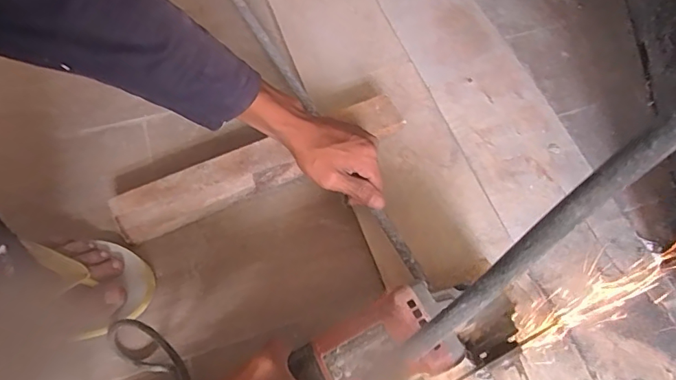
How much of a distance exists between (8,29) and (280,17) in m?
0.40

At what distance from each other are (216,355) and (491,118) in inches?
16.71

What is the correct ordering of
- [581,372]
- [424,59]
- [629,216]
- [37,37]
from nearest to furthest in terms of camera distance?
1. [37,37]
2. [581,372]
3. [629,216]
4. [424,59]

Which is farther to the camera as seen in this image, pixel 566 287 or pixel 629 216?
pixel 629 216

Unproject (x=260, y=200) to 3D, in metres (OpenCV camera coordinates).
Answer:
(-0.086, 0.012, 0.514)

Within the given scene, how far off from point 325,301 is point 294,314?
1.33 inches

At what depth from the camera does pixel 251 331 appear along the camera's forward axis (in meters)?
0.45

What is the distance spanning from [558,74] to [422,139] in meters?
0.25

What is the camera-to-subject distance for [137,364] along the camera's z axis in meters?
0.42

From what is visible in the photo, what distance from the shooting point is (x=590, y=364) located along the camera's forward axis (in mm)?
438

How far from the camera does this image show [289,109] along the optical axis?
0.44 metres

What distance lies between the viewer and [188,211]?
48.9cm

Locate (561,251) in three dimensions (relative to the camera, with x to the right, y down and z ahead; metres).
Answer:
(0.245, 0.068, 0.500)

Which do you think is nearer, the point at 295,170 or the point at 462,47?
the point at 295,170

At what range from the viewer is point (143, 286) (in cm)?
45.0

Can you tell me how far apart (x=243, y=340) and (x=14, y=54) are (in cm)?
29.7

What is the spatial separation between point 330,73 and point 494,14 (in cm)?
27.4

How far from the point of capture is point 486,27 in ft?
2.21

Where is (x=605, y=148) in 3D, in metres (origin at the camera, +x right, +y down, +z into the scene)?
(0.347, -0.054, 0.595)

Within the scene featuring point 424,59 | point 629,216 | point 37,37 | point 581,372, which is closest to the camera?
point 37,37

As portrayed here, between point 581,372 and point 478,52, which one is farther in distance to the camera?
point 478,52

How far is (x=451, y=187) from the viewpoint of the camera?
0.54 meters

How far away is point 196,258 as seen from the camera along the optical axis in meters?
0.48
